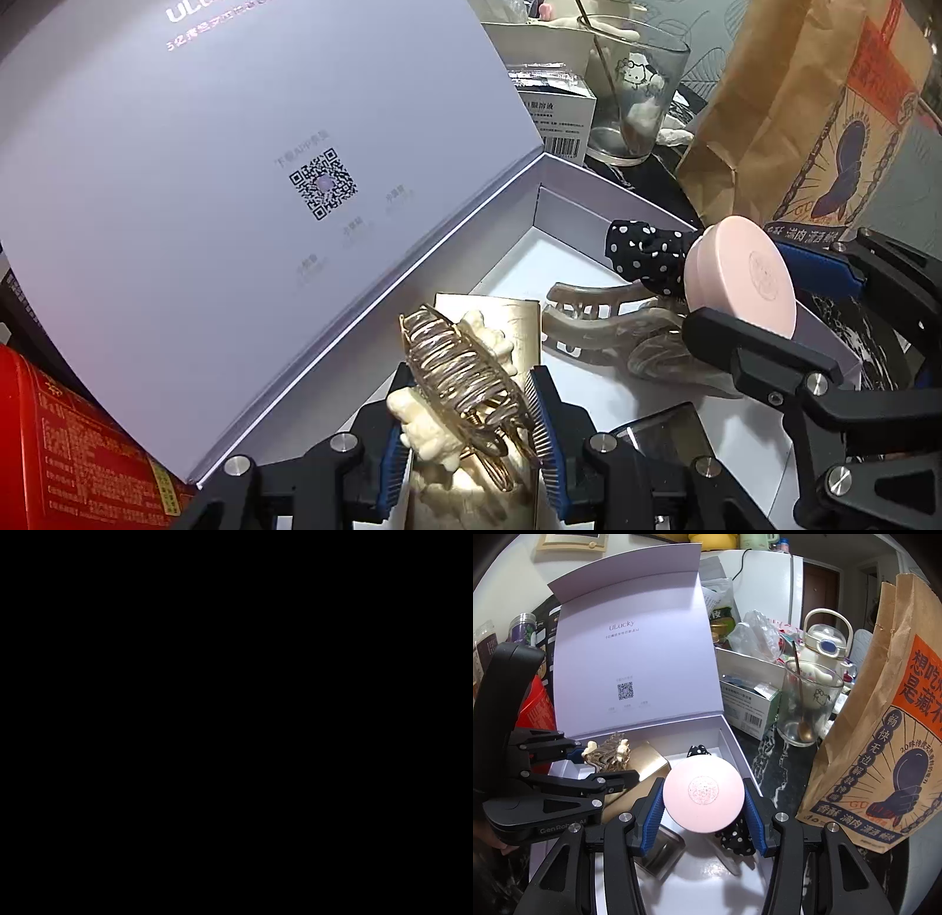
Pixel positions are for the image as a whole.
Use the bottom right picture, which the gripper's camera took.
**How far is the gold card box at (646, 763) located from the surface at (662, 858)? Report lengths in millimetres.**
It comes to 99 millimetres.

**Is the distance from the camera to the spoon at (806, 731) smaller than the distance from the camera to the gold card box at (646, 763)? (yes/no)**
no

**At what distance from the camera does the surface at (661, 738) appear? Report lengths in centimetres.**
The surface at (661, 738) sits about 21.6 centimetres away.

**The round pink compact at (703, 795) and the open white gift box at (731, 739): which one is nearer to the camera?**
Going with the round pink compact.

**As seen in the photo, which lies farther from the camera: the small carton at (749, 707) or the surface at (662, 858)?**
The small carton at (749, 707) is more distant.

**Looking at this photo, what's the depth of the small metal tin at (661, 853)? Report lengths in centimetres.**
About 12.1 centimetres from the camera.

